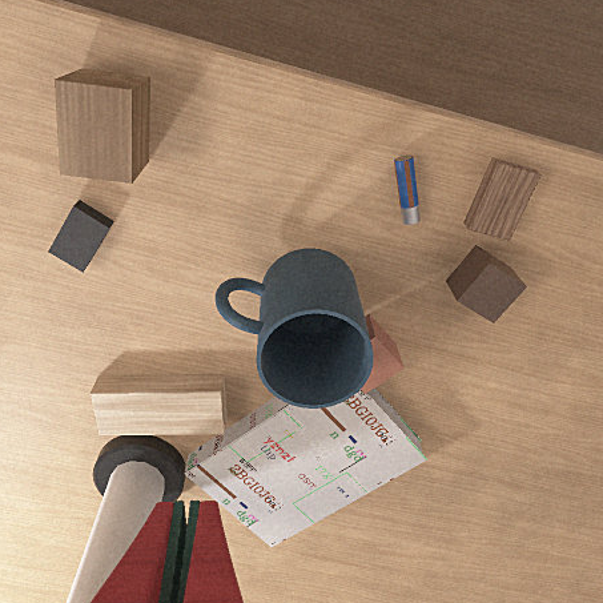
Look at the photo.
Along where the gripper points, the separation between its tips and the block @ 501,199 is 35 centimeters.
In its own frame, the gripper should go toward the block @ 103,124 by 8 centimeters left and 1 centimeter up.
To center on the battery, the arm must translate right.
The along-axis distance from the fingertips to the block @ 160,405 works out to 36 centimeters.
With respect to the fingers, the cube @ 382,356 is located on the right.
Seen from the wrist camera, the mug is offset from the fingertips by 5 centimeters right.
